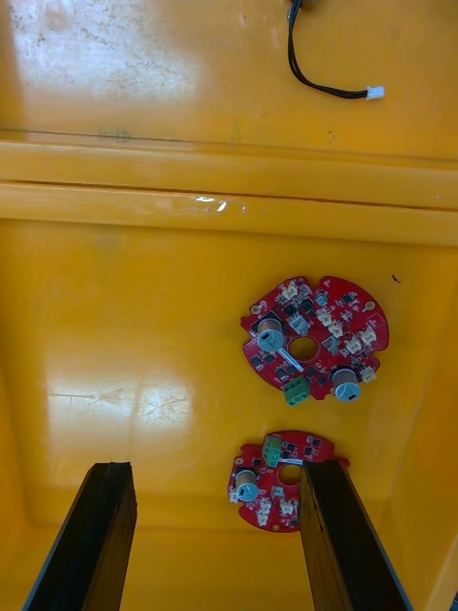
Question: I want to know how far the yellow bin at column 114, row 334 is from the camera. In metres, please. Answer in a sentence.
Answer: I'd estimate 0.251 m.

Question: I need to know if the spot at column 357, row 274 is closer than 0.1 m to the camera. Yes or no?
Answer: no

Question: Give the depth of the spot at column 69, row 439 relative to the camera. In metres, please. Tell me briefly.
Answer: Roughly 0.285 m from the viewpoint.

